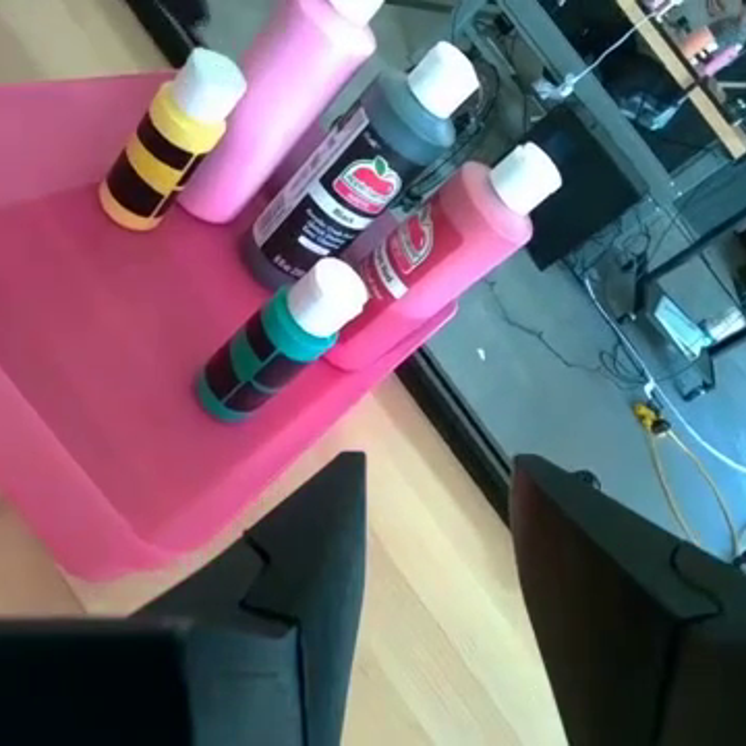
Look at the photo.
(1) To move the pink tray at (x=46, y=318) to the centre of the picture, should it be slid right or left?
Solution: right
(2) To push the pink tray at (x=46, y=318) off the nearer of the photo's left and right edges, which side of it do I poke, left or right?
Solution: right
